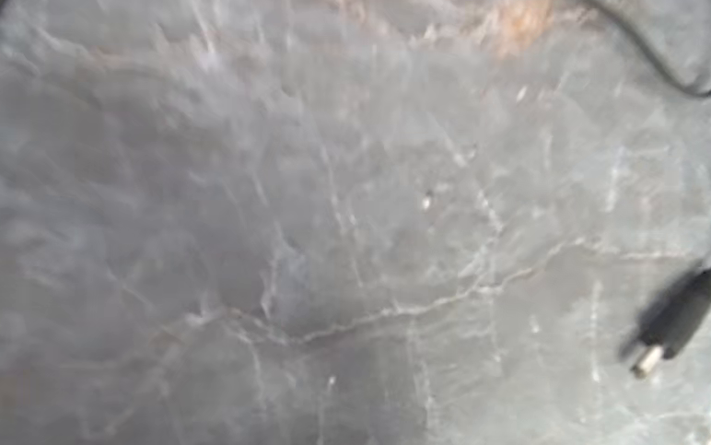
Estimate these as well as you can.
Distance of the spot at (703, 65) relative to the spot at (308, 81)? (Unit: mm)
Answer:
approx. 111mm
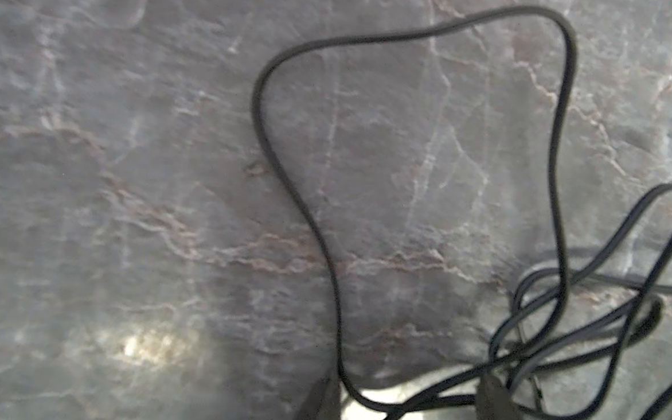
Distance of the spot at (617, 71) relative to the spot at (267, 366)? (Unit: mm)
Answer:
approx. 116mm
